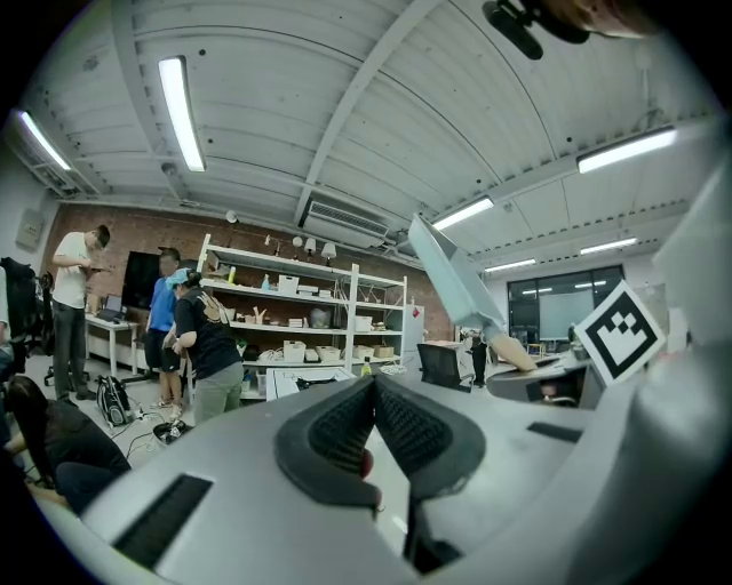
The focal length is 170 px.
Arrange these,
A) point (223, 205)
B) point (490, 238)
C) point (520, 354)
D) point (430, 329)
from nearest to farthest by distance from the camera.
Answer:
point (520, 354) < point (223, 205) < point (490, 238) < point (430, 329)

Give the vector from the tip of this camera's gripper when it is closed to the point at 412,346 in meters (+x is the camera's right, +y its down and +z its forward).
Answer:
(0.764, 0.927, 2.848)

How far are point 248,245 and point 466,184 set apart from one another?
127.21 inches

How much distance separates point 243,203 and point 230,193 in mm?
295

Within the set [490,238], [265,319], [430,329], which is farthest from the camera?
[430,329]

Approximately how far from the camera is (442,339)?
14.024 ft

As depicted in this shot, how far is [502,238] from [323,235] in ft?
11.335

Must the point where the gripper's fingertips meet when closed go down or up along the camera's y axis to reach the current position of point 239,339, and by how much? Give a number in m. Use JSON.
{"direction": "down", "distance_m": 0.542}

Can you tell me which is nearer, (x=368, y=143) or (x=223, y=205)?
(x=368, y=143)

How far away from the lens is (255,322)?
74.09 inches

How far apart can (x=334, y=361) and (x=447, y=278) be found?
2.302 m

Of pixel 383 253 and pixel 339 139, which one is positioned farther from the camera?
pixel 383 253

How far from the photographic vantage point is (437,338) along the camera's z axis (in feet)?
13.745

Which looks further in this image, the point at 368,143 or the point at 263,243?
the point at 263,243

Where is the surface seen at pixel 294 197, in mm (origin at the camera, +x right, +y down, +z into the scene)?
(-1118, -1430, 2283)

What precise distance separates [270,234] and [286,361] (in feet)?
6.583

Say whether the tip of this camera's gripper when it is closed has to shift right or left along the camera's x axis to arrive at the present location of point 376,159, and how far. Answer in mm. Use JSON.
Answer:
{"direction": "right", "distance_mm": 77}

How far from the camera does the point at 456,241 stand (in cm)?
327.2

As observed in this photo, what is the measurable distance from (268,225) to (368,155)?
6.191 ft

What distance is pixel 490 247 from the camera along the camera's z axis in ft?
10.826

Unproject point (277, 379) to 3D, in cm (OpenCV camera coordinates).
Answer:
(-57.1, 54.9, 93.5)

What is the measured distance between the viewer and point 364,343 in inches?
122.95

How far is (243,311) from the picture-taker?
2.238 meters

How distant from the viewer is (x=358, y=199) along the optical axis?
7.532 feet

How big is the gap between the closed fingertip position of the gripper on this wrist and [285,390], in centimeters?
97.3

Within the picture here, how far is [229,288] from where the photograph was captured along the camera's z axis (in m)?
1.691

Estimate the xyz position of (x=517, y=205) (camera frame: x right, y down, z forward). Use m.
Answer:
(2.171, -1.278, 1.905)
